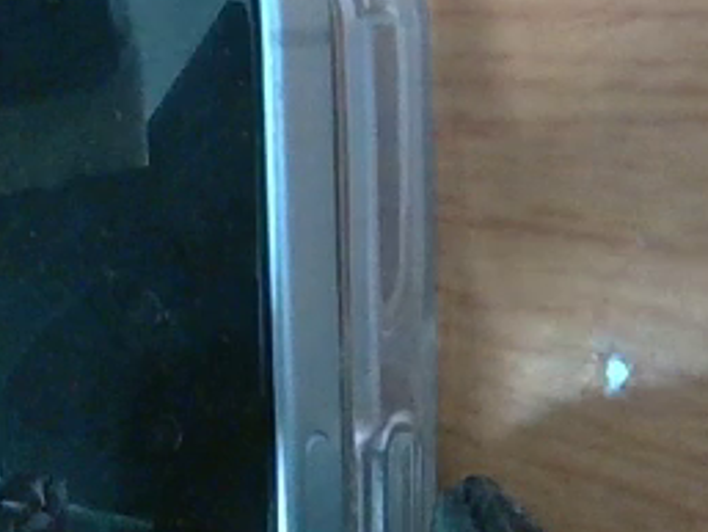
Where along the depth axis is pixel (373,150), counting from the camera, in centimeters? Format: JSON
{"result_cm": 8.9}
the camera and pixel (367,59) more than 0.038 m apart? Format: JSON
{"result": true}
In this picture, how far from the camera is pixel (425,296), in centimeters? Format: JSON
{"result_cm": 9.7}
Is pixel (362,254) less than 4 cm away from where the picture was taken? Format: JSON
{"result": false}
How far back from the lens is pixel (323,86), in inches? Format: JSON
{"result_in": 3.3}
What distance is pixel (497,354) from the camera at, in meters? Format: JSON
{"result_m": 0.098}
